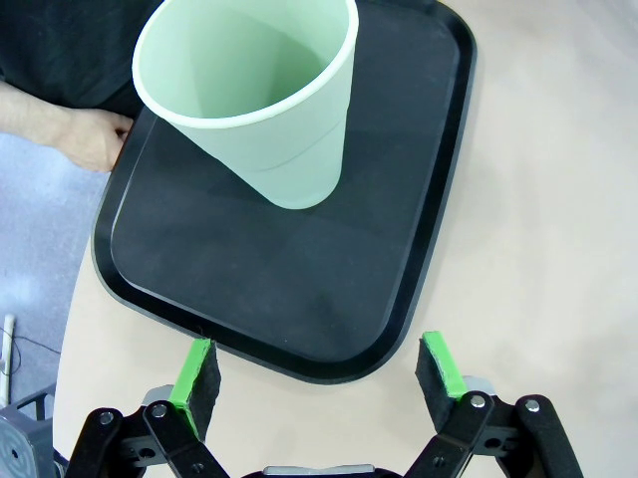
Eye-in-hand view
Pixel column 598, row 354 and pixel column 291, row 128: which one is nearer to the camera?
Pixel column 291, row 128 is closer to the camera.
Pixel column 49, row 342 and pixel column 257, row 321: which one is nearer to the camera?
Pixel column 257, row 321 is closer to the camera.
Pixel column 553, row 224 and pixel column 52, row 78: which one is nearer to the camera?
Pixel column 553, row 224 is closer to the camera.
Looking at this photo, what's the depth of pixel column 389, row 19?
Roughly 28.0 cm from the viewpoint.
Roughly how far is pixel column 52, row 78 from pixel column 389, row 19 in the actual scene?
Approximately 35.3 cm.
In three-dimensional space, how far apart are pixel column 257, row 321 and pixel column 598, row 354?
~28.0 cm
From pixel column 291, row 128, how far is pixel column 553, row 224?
23.4 cm
